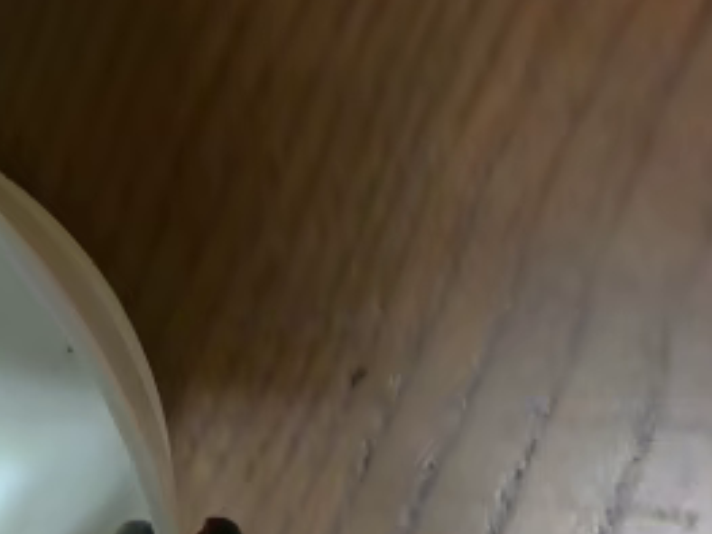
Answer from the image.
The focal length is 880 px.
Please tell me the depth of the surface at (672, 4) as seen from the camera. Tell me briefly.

That's 11.1 cm.

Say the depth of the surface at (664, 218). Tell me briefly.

Close to 11.6 cm.

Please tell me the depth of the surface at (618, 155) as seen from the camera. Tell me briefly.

Close to 11.4 cm.

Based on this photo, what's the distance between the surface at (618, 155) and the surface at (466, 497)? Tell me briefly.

Best guess: 4.8 cm.

